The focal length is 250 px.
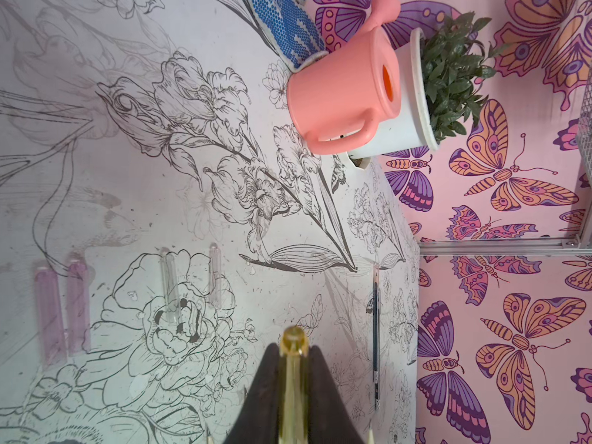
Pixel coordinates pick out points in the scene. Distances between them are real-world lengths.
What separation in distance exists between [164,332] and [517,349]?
0.857 meters

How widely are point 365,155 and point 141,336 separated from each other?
406 mm

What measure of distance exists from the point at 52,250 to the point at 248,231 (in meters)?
0.146

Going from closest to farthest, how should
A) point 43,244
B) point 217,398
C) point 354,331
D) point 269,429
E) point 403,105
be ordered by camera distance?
point 269,429, point 43,244, point 217,398, point 403,105, point 354,331

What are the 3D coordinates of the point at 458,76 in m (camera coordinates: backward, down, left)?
(-0.342, -0.190, -0.226)

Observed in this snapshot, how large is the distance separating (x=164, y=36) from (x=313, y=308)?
12.32 inches

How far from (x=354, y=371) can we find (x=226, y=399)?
264 millimetres

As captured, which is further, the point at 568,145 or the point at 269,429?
the point at 568,145

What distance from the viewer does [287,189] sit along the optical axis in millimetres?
313

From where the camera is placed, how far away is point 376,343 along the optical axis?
488mm

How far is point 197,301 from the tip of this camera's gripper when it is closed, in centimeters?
13.5

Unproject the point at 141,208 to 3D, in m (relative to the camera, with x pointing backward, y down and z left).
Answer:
(-0.176, -0.009, 0.110)

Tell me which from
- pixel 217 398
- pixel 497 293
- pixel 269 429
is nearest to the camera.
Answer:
pixel 269 429

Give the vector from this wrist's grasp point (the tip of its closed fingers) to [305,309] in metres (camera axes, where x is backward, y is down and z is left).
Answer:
(-0.224, 0.055, -0.011)

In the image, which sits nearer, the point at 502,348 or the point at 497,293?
the point at 502,348

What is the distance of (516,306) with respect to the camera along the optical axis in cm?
70.1

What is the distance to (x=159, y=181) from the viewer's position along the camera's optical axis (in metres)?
0.188

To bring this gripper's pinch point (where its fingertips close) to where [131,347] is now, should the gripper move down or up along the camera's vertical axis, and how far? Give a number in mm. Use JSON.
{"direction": "down", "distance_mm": 29}

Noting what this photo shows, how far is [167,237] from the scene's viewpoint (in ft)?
0.623

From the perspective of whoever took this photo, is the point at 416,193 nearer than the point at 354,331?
No

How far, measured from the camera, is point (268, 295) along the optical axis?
10.60 inches

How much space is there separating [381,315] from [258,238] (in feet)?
1.254

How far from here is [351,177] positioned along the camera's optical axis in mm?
472

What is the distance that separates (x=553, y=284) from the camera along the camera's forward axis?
2.243ft

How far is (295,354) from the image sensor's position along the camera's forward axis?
8.6cm

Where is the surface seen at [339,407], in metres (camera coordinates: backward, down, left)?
(-0.066, 0.045, -0.011)

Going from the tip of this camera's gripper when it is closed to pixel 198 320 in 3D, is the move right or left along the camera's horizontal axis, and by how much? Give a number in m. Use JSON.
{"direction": "left", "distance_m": 0.079}
